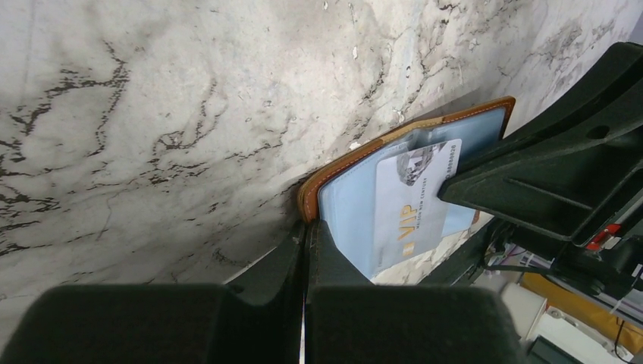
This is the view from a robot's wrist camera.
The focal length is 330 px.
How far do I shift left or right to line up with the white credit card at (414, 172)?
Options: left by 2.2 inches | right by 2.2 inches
right by 2.2 inches
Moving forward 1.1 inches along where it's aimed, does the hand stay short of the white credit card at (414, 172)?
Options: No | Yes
Yes
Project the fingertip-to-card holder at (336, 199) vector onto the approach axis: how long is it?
0.4 inches
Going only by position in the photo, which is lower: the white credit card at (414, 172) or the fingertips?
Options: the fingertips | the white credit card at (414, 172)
the fingertips
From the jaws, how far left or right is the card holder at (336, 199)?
right by 0.5 inches
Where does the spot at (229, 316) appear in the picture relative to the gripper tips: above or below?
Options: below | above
below
